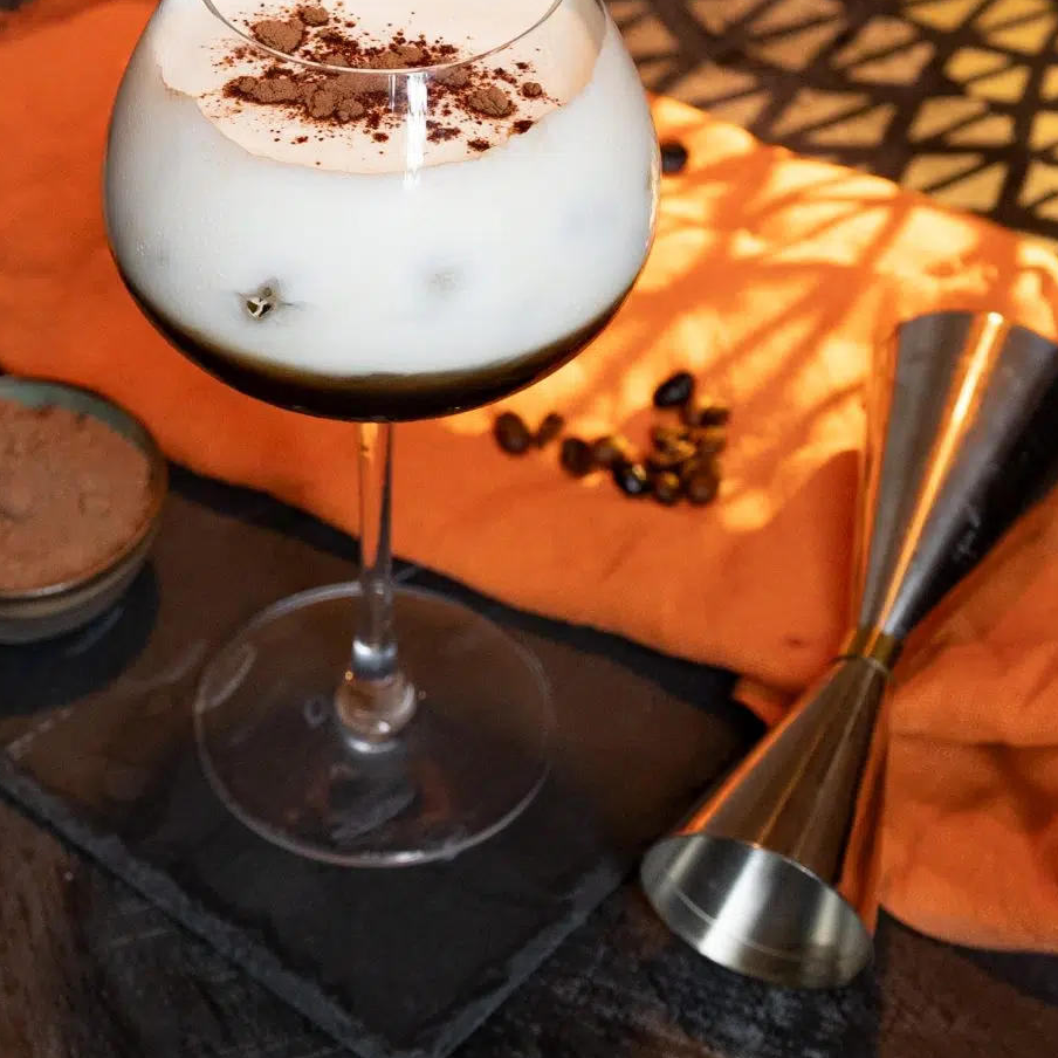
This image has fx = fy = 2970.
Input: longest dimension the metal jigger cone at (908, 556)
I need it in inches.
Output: roughly 5.6 in
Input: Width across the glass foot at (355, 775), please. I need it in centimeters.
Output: roughly 7.4 cm
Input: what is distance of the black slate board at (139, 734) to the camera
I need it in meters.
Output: roughly 0.613 m
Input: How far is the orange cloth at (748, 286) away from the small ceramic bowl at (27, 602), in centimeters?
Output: roughly 19.7 cm
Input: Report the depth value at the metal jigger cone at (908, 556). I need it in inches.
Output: roughly 24.1 in
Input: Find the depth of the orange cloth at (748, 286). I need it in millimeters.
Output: roughly 695 mm
